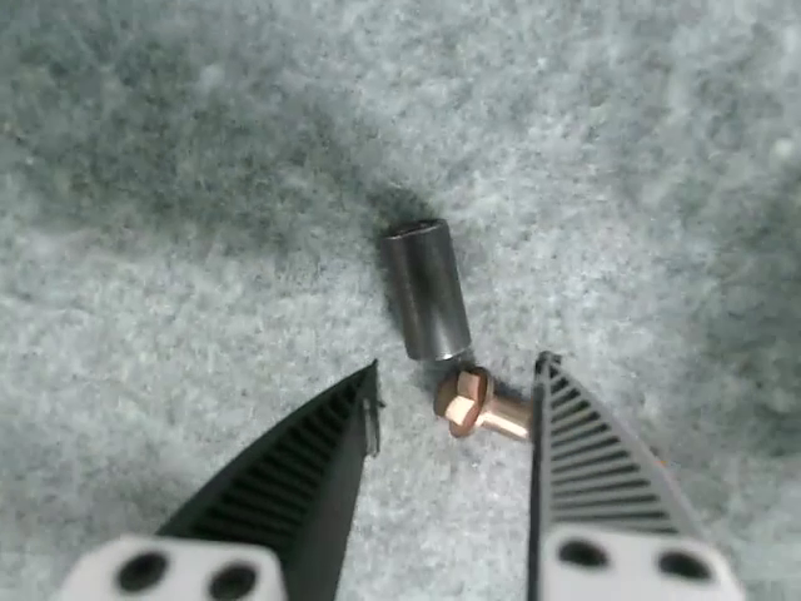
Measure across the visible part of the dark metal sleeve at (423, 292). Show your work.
Real size ≈ 1.7 cm
Edge pixels: (393, 299), (459, 284)
Apparent size = √((459 − 393)² + (299 − 284)²) = 68 px
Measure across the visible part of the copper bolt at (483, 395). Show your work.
Real size ≈ 1.5 cm
Edge pixels: (482, 426), (485, 369)
Apparent size = √((485 − 482)² + (426 − 369)²) = 57 px
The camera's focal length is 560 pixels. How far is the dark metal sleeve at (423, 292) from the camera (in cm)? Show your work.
Distance from the camera = focal length × real size ÷ apparent size = 560 × 1.7 ÷ 68 = 14.0 cm
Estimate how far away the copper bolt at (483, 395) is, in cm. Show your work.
Distance from the camera = focal length × real size ÷ apparent size = 560 × 1.5 ÷ 57 = 14.7 cm
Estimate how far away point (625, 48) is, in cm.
14.1
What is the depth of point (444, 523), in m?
0.17
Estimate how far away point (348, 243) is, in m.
0.15
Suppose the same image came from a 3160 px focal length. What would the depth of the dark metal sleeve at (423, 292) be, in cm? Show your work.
Distance from the camera = focal length × real size ÷ apparent size = 3160 × 1.7 ÷ 68 = 79.0 cm
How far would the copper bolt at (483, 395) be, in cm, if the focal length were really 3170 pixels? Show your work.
Distance from the camera = focal length × real size ÷ apparent size = 3170 × 1.5 ÷ 57 = 83.4 cm
